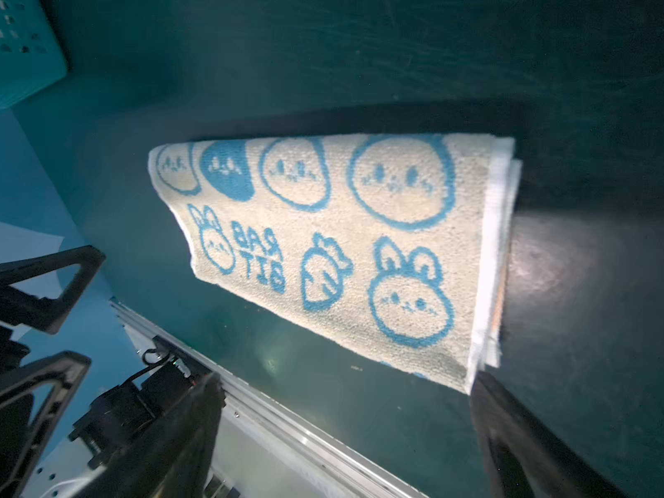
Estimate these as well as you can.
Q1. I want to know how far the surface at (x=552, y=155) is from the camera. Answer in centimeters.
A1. The camera is 10.3 centimeters from the surface at (x=552, y=155).

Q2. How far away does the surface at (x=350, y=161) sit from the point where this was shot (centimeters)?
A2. Its depth is about 12.8 centimeters.

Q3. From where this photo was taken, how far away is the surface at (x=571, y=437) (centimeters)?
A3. Its depth is about 15.3 centimeters.

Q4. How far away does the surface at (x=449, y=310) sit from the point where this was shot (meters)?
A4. 0.141 meters, roughly.

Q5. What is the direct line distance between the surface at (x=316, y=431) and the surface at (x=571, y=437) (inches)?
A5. Around 10.1 inches.

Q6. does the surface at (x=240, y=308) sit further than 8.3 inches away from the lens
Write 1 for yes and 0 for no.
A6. 1

